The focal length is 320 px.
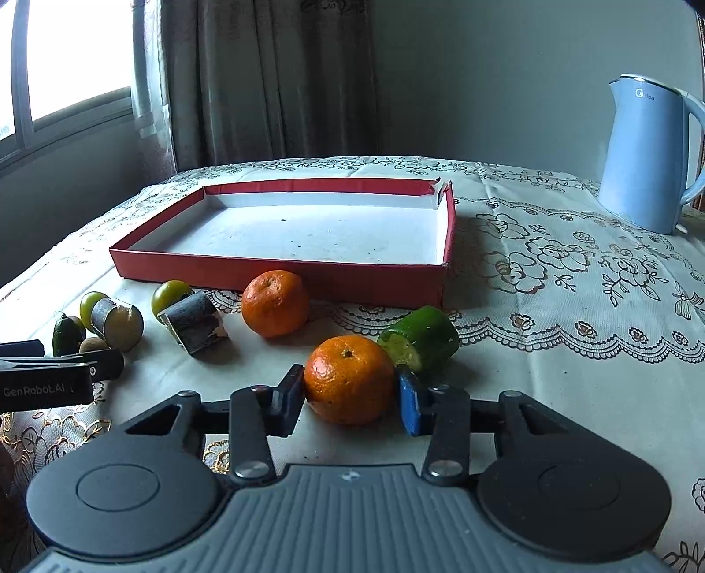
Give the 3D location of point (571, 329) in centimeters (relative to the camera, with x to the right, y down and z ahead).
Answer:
(14.8, 2.4, 18.4)

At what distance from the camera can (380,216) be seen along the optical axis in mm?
340

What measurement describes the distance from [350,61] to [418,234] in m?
1.10

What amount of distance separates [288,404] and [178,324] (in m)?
0.11

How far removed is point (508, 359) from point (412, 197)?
0.747ft

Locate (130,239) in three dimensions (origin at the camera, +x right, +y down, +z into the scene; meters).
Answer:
(-0.227, -0.057, 0.285)

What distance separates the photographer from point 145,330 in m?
0.21

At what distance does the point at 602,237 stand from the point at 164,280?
1.510 feet

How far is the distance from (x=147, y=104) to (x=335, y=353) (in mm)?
896

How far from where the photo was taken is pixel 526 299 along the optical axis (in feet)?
0.70

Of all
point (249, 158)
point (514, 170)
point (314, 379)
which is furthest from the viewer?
point (249, 158)

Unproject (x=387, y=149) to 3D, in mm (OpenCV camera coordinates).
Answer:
(154, -578, 1231)

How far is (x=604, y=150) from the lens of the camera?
0.69 metres

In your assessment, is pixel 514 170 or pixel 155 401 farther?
pixel 514 170

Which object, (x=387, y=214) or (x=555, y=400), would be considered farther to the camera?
(x=387, y=214)

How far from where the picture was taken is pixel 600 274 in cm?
23.3

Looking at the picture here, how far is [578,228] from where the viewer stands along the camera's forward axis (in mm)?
316

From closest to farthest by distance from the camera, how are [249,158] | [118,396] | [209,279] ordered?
[118,396]
[209,279]
[249,158]

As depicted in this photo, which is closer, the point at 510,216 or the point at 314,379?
the point at 314,379

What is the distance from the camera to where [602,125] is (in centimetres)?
66.1

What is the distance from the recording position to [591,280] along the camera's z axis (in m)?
0.23

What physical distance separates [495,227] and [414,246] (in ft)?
0.34

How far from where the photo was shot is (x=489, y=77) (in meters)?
0.84
